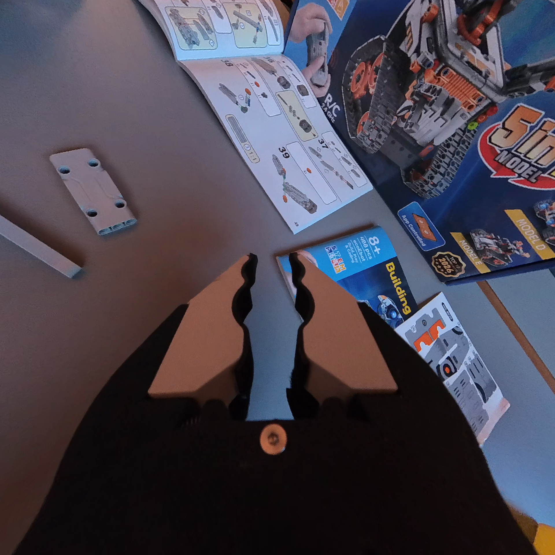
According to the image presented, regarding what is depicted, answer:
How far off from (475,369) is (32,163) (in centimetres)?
40.0

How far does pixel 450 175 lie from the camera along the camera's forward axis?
19.6 centimetres

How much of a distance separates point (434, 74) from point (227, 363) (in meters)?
0.241

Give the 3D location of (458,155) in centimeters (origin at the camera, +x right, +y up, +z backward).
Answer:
(14.4, 9.7, -18.5)

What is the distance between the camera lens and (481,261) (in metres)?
0.213

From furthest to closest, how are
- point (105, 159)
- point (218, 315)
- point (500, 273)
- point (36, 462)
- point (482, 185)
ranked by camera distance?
1. point (500, 273)
2. point (482, 185)
3. point (105, 159)
4. point (36, 462)
5. point (218, 315)

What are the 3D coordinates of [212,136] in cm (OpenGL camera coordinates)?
(-5.5, 12.0, -19.9)

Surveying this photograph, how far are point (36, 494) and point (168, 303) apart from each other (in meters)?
0.103

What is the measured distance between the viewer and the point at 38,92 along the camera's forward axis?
157 mm

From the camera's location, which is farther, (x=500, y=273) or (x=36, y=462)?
(x=500, y=273)

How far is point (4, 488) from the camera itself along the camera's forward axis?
10.5cm

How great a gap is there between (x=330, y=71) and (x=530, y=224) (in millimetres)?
220

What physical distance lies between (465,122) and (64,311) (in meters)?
0.294

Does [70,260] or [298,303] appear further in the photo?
[70,260]

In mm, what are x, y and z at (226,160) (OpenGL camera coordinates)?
(-43, 99, -198)

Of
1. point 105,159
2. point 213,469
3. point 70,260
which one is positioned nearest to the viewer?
point 213,469

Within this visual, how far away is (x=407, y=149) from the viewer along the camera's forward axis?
0.694 ft

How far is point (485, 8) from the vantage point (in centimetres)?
13.9

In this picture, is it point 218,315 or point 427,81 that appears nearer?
point 218,315

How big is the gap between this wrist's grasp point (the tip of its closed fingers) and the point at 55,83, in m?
0.196

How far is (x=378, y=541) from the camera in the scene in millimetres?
38

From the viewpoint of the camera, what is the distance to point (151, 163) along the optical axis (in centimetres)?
17.3

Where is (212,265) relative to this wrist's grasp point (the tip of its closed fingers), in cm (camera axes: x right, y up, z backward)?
(-4.5, -0.4, -1.6)

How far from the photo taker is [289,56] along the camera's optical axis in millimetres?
257

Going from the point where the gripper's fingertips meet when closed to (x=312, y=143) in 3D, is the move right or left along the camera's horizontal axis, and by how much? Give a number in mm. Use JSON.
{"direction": "right", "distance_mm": 38}

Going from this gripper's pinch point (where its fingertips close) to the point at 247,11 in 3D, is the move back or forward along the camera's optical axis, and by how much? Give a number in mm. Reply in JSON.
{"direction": "forward", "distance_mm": 74}

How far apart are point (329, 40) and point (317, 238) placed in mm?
185
